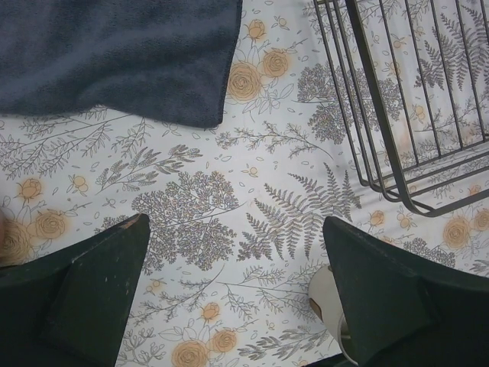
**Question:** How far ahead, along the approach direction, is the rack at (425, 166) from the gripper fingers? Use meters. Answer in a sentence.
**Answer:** The approach depth from the fingertips to the rack at (425, 166) is about 0.168 m.

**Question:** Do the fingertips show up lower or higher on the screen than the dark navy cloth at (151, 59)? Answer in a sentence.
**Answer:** In the picture, the fingertips appear lower than the dark navy cloth at (151, 59).

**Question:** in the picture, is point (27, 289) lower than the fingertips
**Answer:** Yep.

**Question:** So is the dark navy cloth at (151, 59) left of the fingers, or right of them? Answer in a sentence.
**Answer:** With the gripper as reference, the dark navy cloth at (151, 59) sits to the left.

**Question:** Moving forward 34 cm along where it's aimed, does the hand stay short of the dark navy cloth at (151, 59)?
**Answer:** nope

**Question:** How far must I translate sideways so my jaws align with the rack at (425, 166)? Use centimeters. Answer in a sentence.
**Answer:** The side offset from the fingertips to the rack at (425, 166) works out to 22.6 cm to the right.

